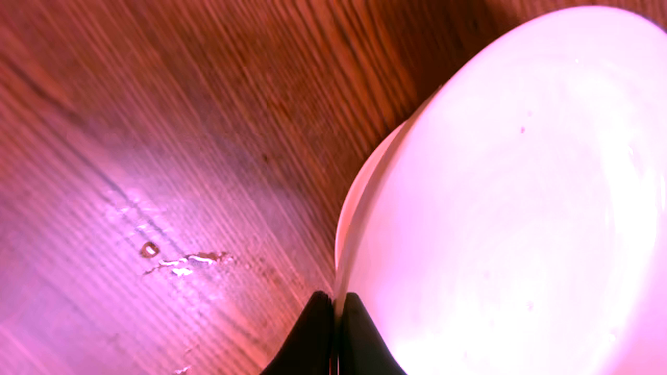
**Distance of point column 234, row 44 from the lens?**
Roughly 17.7 cm

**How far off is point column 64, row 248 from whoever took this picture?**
Roughly 20.0 cm

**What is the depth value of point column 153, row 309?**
Roughly 21.9 cm

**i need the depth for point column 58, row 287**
Roughly 20.8 cm

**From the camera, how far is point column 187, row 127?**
Roughly 18.7 cm

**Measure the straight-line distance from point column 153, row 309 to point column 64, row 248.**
Roughly 6.4 cm

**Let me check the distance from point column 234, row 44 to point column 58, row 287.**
Roughly 18.5 cm

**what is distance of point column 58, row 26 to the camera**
Roughly 16.6 cm

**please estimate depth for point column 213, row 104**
Roughly 18.4 cm

